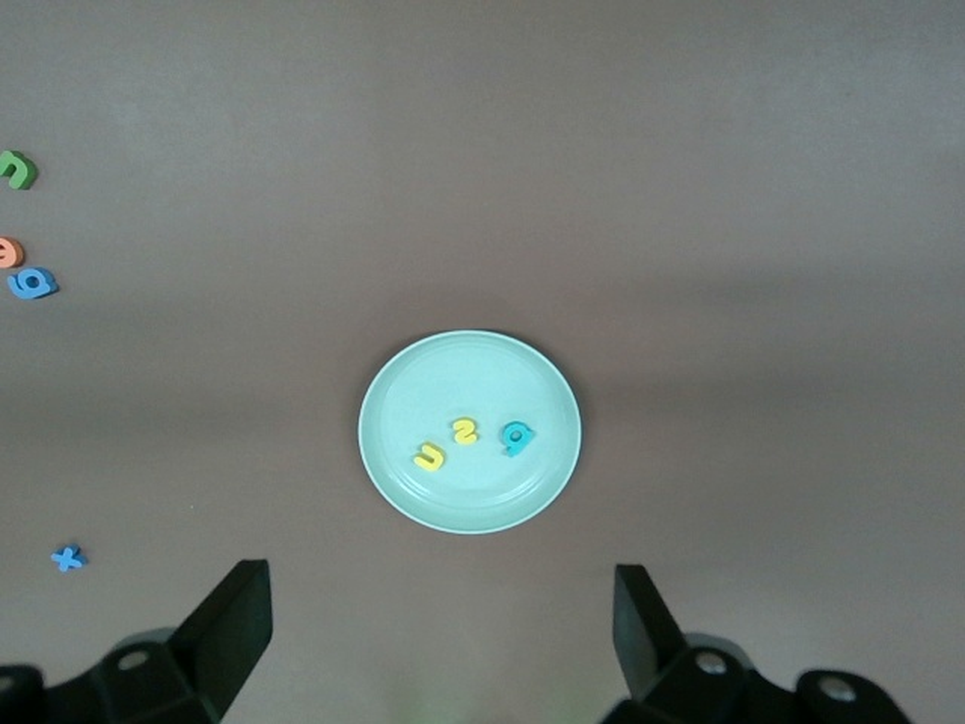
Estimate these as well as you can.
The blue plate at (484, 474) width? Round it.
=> My estimate is 20 centimeters.
